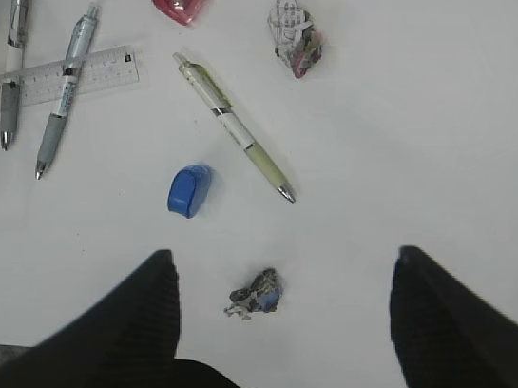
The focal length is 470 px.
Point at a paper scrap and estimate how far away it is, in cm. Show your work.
Pixel: (258, 296)
Endpoints: (235, 314), (281, 281)
Size in pixels = sqrt((281 - 235)^2 + (314 - 281)^2) = 57 px
Real size: about 4.4 cm
Depth = focal length * real size / size in pixels = 470 * 4.4 / 57 = 36.3 cm
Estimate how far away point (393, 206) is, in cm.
35.2
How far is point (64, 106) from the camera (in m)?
0.38
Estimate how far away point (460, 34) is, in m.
0.34
